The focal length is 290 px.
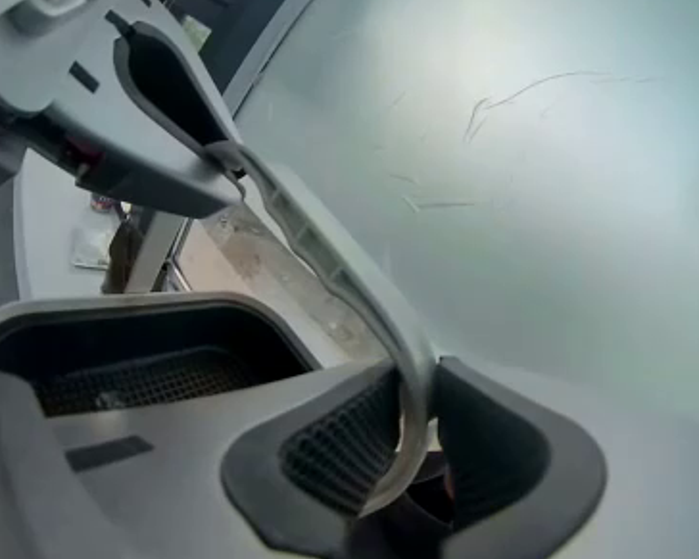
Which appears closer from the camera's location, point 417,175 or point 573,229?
point 573,229

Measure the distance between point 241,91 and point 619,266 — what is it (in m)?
0.789

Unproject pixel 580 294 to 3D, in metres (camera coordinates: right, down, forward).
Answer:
(0.312, 0.035, 0.321)

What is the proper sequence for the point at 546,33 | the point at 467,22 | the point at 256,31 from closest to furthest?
the point at 546,33
the point at 467,22
the point at 256,31

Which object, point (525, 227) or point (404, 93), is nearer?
point (525, 227)

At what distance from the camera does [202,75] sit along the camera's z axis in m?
0.128

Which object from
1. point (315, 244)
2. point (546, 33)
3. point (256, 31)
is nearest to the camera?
point (315, 244)

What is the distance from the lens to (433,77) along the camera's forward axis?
37.2 centimetres

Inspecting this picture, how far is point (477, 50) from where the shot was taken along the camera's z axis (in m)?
0.328

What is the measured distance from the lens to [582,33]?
23.7 centimetres

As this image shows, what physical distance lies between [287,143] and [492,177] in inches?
15.58

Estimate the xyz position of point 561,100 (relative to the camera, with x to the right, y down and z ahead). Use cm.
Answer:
(29.1, -24.7, 28.2)

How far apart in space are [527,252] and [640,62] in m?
0.350

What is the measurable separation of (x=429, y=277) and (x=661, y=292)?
1.140 ft

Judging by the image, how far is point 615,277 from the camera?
0.292m

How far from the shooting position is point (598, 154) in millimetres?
272

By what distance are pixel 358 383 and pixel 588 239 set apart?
385 millimetres

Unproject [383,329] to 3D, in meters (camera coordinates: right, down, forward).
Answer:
(0.012, 0.019, 0.111)

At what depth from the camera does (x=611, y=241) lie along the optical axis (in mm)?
286

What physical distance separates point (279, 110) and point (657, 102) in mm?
677

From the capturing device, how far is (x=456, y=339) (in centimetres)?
42.4

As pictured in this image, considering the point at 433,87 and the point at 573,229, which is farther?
the point at 433,87

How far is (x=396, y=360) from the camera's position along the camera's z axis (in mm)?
109
